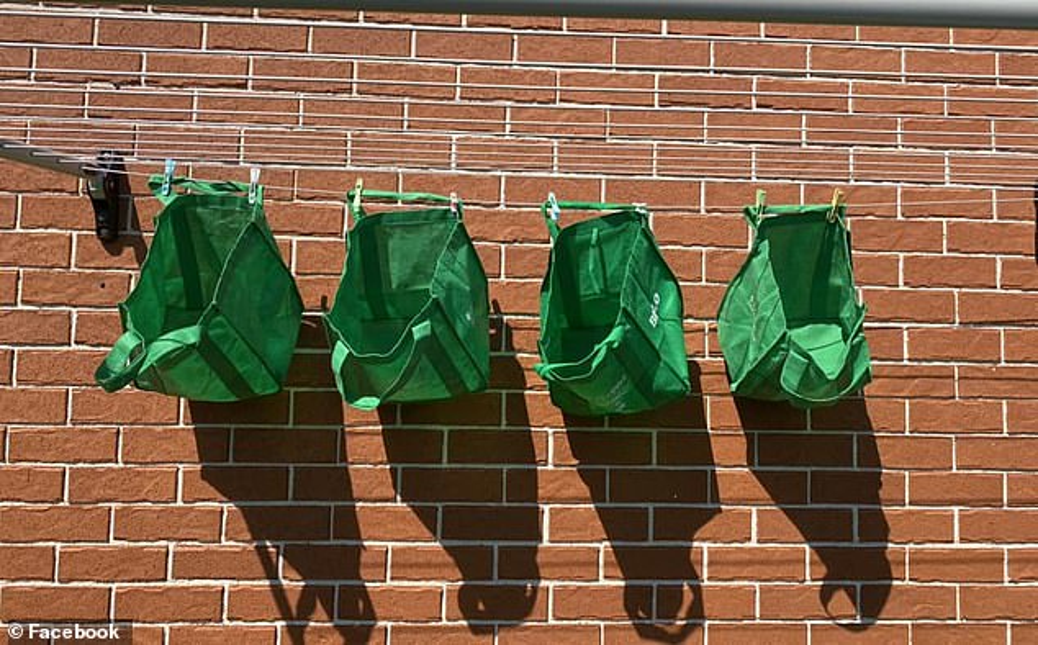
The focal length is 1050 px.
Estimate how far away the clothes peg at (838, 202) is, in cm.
240.8
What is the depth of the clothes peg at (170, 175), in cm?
232.0
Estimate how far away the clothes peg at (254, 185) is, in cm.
230.5
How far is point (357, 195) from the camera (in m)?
2.38
